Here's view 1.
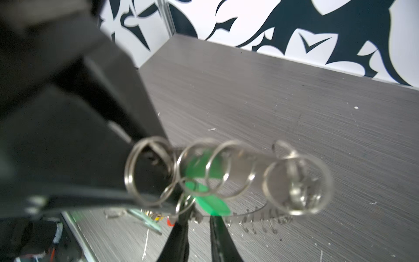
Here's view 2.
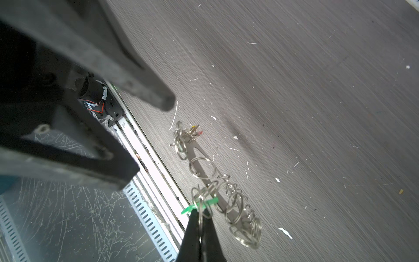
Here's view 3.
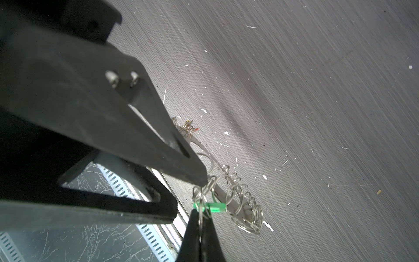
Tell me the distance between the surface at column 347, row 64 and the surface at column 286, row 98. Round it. 15cm
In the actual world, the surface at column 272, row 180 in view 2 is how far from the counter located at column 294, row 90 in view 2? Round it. 22cm
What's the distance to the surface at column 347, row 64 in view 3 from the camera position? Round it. 33cm
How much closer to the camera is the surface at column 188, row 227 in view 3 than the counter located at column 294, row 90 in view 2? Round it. 29cm
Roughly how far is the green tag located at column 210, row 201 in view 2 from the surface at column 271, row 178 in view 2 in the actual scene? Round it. 32cm
